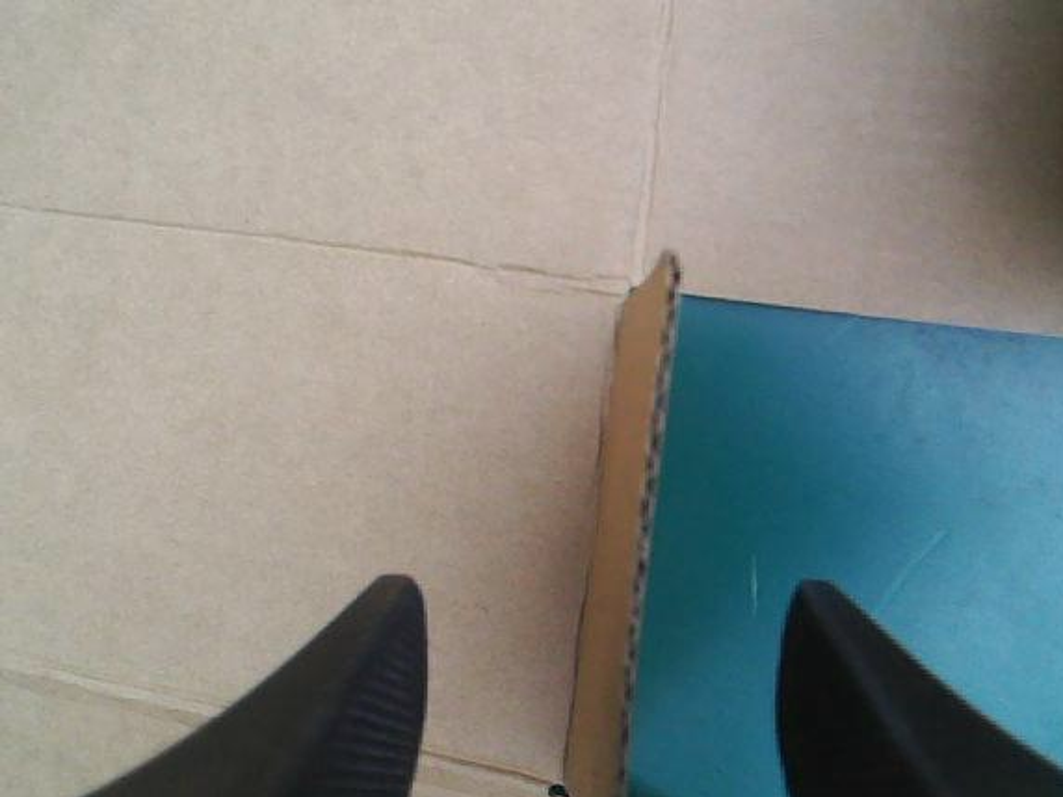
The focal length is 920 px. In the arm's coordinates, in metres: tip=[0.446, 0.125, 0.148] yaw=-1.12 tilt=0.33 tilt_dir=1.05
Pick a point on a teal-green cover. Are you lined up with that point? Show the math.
Teal-green cover: at (985, 482)
Where the gripper would land: (656, 538)
Offset right in the image ≈ 0.060 m
Offset up in the image ≈ 0.016 m
Image right, in the arm's axes = (cos(yaw), sin(yaw)) = (cos(-1.12), sin(-1.12)) = (0.436, -0.900)
Image up, in the arm's axes = (-sin(yaw), cos(yaw)) = (0.900, 0.436)
Move = offset right × image right + offset up × image up = 0.060 × (0.436, -0.900) + 0.016 × (0.900, 0.436) = (0.041, -0.047) m
Goal = tip + move = (0.446, 0.125) + (0.041, -0.047) = (0.487, 0.078) m
Distance to move = √(0.041² + (-0.047)²) = 0.062 m
Lined up (within 0.02 m)? 0.062 ≥ 0.02, so no
